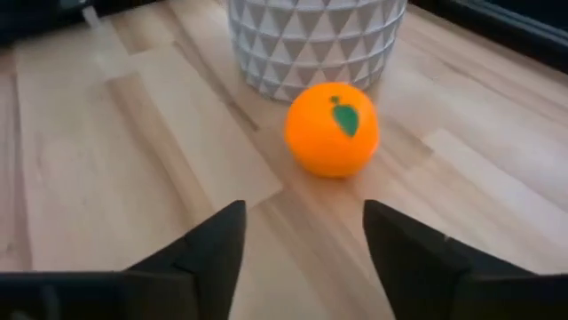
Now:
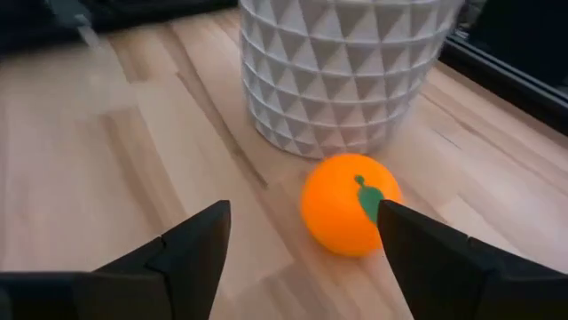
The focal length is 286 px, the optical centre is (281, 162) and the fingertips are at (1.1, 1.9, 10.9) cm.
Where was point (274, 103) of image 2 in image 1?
[259, 50]
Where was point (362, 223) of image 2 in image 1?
[339, 138]
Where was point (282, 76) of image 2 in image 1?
[263, 20]
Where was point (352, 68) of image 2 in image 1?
[324, 2]
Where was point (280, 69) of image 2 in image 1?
[261, 13]
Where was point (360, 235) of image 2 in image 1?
[339, 149]
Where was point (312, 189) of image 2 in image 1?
[294, 115]
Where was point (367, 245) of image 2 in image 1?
[347, 160]
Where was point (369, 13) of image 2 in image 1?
out of view
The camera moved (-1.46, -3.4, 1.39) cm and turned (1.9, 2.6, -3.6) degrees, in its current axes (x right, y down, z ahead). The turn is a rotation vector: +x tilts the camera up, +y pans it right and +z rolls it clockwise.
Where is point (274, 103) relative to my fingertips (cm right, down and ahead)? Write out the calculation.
Match in image 1: (259, 50)
Lens distortion: small
With the camera's turn undone = (259, 50) rotated by (-1.9, -2.6, 3.6) degrees = (253, 59)
Shift in y = 59 - 103 = -44 px
Pixels from centre = 59 - 162 = -103 px
Depth = (focal length * move down - pixels from centre * move ahead) / shift = (286 * (-3.4) - (-103) * 1.39) / (-44) = (-972.4 - (-143.17)) / (-44) = -829.23 / (-44) = 18.8 cm
Right of the camera = (x - centre x) * depth / focal length = (274 - 281) * 18.8 / 286 = -0.5 cm
Down from the camera = (y - centre y) * depth / focal length = (103 - 162) * 18.8 / 286 = -3.9 cm
Offset = (right, down, depth) - fingertips = (-0.5, -3.9, 18.8) - (1.1, 1.9, 10.9) = (-1.6, -5.8, 7.9) cm
Between the fingers? no
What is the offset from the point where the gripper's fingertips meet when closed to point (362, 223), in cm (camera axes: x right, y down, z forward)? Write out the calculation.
Match in image 1: (339, 138)
Lens distortion: small
With the camera's turn undone = (339, 138) rotated by (-1.9, -2.6, 3.6) degrees = (327, 151)
Shift in y = 151 - 223 = -72 px
Pixels from centre = 151 - 162 = -11 px
Depth = (focal length * move down - pixels from centre * move ahead) / shift = (286 * (-3.4) - (-11) * 1.39) / (-72) = (-972.4 - (-15.29)) / (-72) = -957.11 / (-72) = 13.3 cm
Right of the camera = (x - centre x) * depth / focal length = (362 - 281) * 13.3 / 286 = 3.8 cm
Down from the camera = (y - centre y) * depth / focal length = (223 - 162) * 13.3 / 286 = 2.8 cm
Offset = (right, down, depth) - fingertips = (3.8, 2.8, 13.3) - (1.1, 1.9, 10.9) = (2.7, 0.9, 2.4) cm
Between the fingers? no
